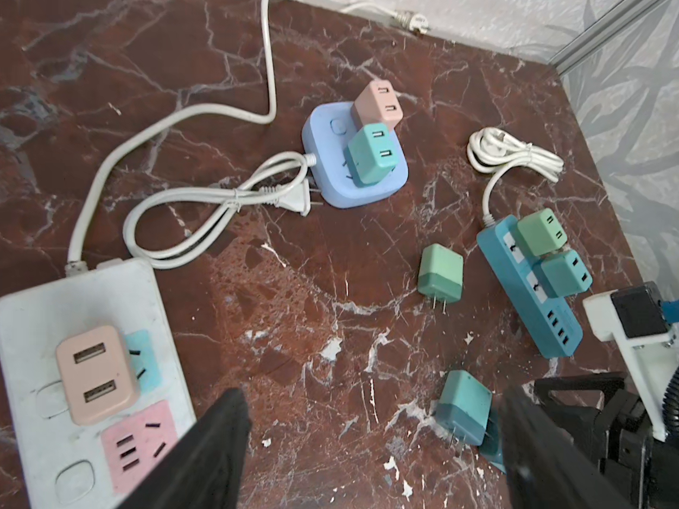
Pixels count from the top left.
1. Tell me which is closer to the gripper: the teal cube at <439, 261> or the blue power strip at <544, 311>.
teal cube
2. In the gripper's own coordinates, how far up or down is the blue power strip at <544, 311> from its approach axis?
206 mm down
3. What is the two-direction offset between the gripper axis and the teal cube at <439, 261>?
70 mm right / 132 mm down
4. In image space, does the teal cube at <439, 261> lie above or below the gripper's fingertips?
above
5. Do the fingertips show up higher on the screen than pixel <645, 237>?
no
